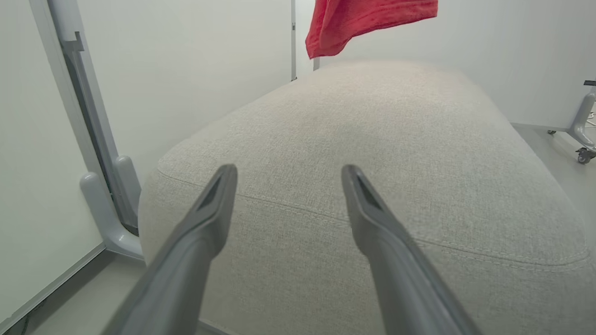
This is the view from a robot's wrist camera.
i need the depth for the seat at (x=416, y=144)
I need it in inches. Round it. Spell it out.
fourteen inches
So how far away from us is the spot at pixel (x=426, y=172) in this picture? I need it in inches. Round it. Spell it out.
twelve inches
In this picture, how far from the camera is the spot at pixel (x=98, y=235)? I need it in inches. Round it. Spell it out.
twenty-three inches
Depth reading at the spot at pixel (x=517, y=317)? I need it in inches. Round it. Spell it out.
nine inches
